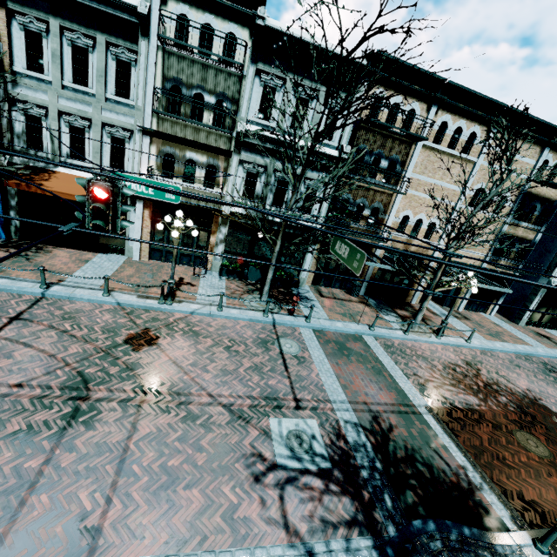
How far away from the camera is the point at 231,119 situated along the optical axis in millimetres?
12992

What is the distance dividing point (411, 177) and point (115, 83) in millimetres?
15081

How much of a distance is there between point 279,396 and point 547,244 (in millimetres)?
22478

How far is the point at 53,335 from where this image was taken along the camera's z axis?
326 inches

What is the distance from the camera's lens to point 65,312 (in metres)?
9.35

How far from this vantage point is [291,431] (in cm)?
725

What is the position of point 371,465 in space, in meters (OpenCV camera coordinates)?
(2.30, 4.63, 6.90)

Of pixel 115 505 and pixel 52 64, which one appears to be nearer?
pixel 115 505

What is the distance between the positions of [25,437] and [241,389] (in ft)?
15.5

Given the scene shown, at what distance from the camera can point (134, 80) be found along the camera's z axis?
12.0m

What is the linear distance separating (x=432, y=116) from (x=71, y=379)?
18480mm

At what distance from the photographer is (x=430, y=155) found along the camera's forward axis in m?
15.2

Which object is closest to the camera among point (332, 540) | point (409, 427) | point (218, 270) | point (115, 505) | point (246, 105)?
point (115, 505)

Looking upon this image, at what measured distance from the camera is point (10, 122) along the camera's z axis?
11492 millimetres

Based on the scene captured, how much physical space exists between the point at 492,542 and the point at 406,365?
624cm

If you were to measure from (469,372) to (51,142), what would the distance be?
68.3ft

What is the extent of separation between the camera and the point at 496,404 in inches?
419

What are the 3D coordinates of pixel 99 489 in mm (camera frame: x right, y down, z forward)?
(-3264, 3851, 5082)

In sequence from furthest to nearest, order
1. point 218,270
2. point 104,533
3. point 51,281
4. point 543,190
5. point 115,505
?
point 543,190, point 218,270, point 51,281, point 115,505, point 104,533

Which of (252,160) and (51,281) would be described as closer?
(51,281)

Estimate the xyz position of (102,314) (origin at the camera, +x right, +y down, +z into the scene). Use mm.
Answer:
(-6170, 1264, 9750)

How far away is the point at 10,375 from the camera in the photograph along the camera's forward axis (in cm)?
673
